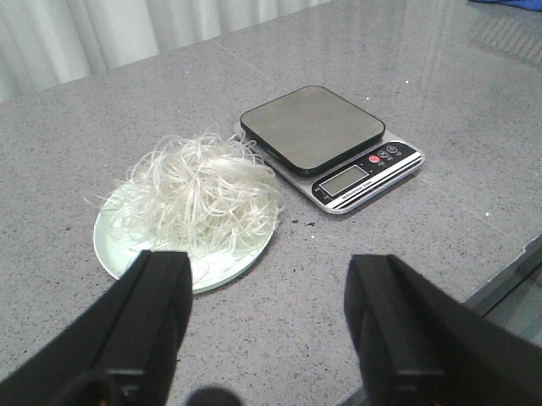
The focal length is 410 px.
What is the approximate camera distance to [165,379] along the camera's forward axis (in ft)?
0.287

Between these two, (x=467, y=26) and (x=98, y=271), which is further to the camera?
(x=467, y=26)

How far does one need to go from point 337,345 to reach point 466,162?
0.930ft

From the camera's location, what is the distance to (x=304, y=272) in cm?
38.8

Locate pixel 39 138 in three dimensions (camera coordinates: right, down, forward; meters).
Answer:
(-0.320, -0.063, 0.577)

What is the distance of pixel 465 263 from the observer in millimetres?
388

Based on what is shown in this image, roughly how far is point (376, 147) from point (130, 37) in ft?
1.589

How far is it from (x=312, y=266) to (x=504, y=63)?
1.677 feet

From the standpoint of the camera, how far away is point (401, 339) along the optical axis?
0.270 ft

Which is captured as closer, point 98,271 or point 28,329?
point 28,329

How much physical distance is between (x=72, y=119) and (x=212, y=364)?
438 millimetres

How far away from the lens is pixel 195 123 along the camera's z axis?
58.6 centimetres

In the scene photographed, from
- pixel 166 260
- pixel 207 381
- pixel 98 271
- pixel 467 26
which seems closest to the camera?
pixel 166 260

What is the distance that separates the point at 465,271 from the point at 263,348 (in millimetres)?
196

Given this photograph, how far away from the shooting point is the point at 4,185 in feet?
1.656

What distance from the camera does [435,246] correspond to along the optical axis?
0.404 m

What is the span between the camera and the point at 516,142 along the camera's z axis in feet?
1.698

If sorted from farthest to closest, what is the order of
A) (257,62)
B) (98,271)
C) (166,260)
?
1. (257,62)
2. (98,271)
3. (166,260)

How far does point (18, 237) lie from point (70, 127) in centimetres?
20.5

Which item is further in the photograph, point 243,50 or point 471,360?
point 243,50

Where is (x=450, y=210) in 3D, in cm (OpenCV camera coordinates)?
(18.8, 2.7, 43.9)

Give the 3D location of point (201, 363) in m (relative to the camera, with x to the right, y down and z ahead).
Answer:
(-0.055, 0.142, 0.331)

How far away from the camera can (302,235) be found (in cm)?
42.2
